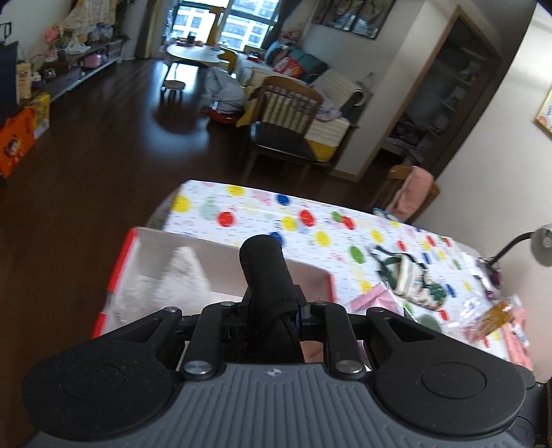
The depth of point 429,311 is 52.8 centimeters.
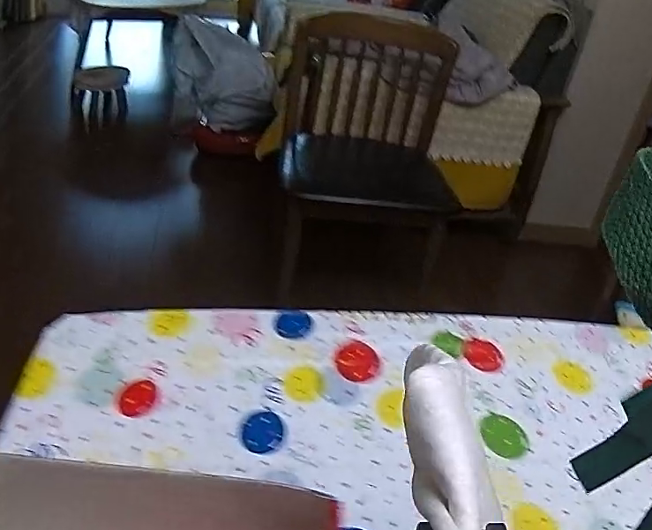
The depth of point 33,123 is 267.1 centimeters.
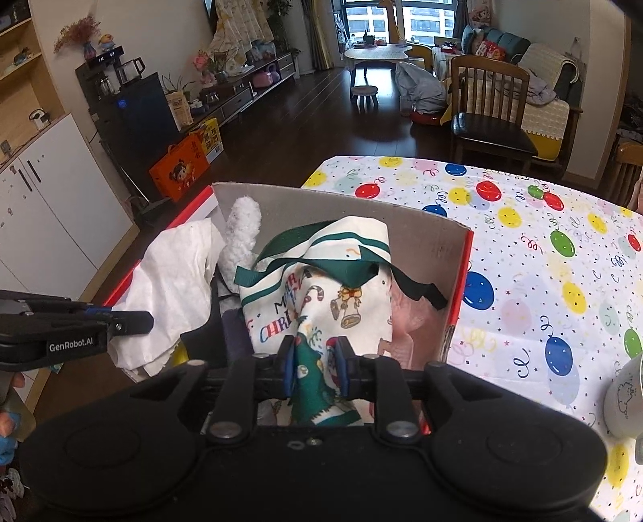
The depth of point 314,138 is 216.2 centimeters.
